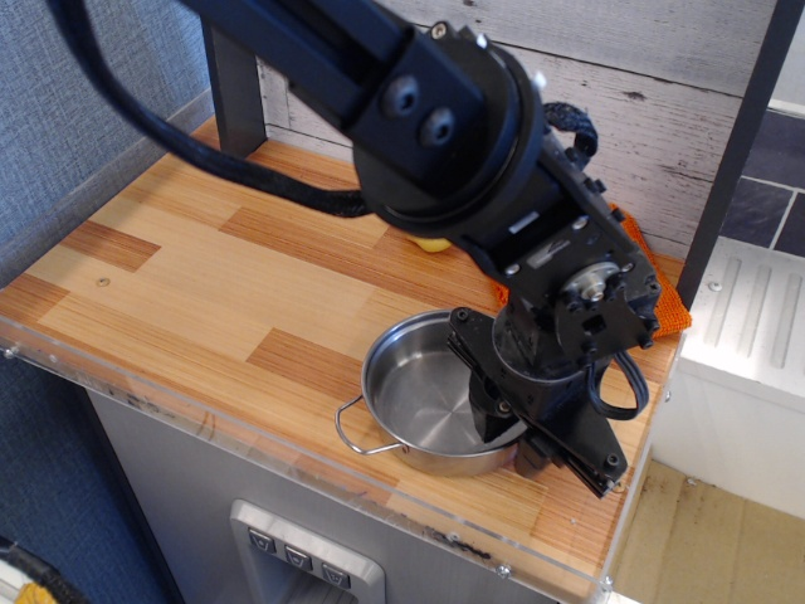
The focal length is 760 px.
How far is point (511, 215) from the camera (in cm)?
20.2
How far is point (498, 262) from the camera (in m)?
0.218
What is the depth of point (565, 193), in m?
0.205
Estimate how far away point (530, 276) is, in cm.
21.9
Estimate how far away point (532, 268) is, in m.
0.216
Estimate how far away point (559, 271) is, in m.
0.222
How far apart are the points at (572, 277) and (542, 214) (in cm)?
2.9
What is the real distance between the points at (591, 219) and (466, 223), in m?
0.049
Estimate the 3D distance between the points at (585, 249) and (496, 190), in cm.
5.7
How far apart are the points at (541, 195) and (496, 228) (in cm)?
1.5
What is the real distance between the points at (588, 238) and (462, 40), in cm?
6.4
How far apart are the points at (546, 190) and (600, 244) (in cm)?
3.0
